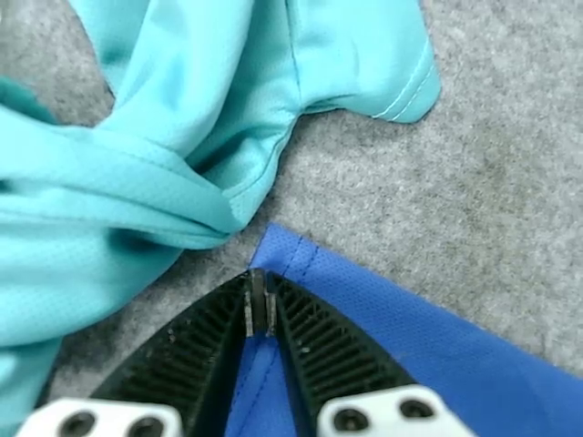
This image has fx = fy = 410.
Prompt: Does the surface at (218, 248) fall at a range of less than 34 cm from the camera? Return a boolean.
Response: True

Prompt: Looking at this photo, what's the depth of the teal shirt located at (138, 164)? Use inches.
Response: 3.5 in.

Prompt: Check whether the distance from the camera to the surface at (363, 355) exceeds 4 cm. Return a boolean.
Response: True

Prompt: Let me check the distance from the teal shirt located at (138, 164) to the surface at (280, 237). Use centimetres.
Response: 5.8 cm.

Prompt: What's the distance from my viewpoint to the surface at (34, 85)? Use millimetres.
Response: 137 mm.

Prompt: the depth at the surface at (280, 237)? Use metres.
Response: 0.134 m.

